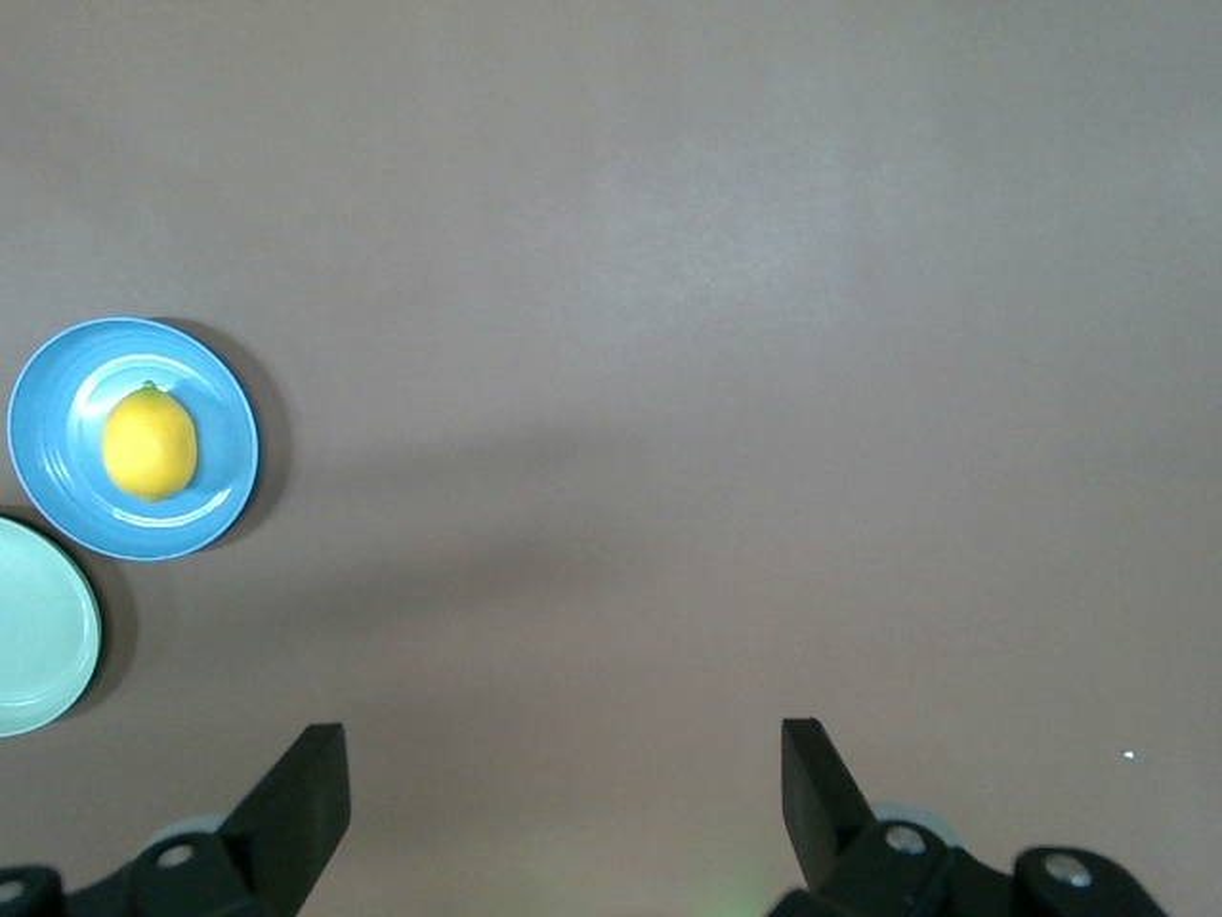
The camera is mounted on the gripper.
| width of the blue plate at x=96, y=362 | 0.198 m. |
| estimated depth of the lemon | 0.555 m. |
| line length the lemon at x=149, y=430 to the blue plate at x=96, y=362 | 0.098 m. |
